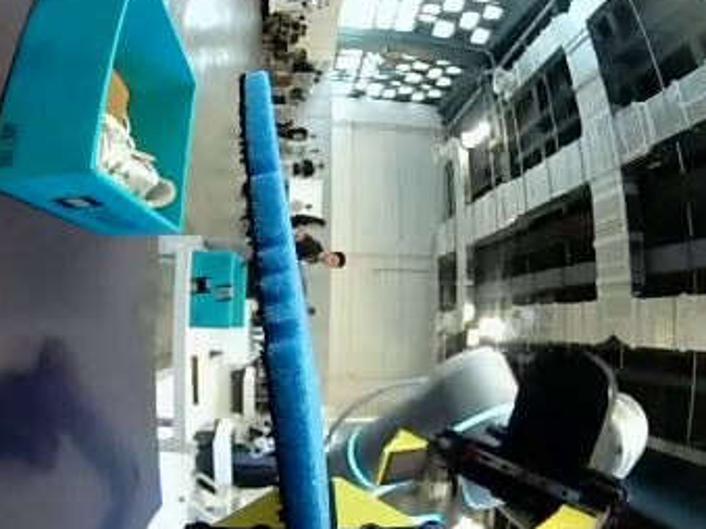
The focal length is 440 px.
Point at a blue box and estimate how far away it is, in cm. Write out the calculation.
Location: (215, 269)
Edge pixels: (218, 250), (218, 328)
Size in the image = 328 − 250 = 78 px
True size ≈ 28.2 cm
Distance = focal length × true size / size in the image = 440 × 28.2 / 78 = 159.1 cm
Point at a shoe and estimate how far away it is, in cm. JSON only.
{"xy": [132, 167], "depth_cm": 54.6}
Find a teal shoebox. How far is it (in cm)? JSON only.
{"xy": [101, 19], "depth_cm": 35.4}
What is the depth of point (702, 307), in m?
3.953
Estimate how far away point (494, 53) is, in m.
8.083
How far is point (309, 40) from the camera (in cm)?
746.6
